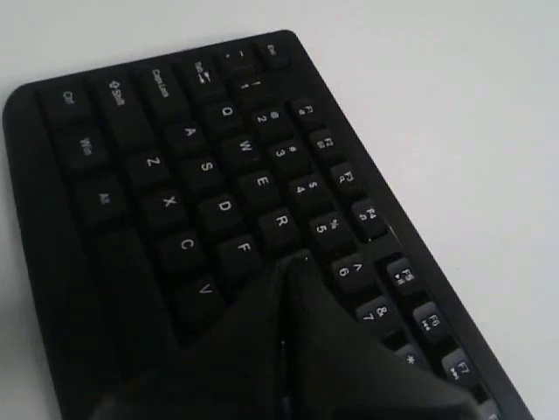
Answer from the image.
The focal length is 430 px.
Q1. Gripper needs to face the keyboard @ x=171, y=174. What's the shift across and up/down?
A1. 0.044 metres left, 0.019 metres up.

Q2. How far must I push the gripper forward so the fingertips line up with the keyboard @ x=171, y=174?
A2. About 0.066 metres.

